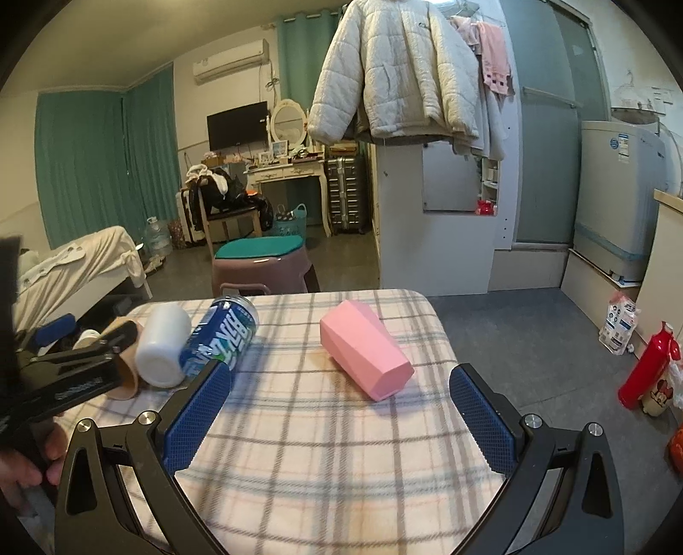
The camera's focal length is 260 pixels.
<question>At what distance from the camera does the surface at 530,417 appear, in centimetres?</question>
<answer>6 centimetres or so.</answer>
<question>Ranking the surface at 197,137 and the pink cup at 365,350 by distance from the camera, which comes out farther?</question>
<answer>The surface at 197,137 is farther.</answer>
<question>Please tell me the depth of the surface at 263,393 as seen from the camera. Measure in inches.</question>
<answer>Roughly 10 inches from the viewpoint.</answer>
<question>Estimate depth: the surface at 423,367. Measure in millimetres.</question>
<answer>Close to 269 millimetres.</answer>
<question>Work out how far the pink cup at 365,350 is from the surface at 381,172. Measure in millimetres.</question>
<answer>approx 1002 millimetres</answer>
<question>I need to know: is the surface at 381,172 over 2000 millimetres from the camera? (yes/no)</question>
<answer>no</answer>
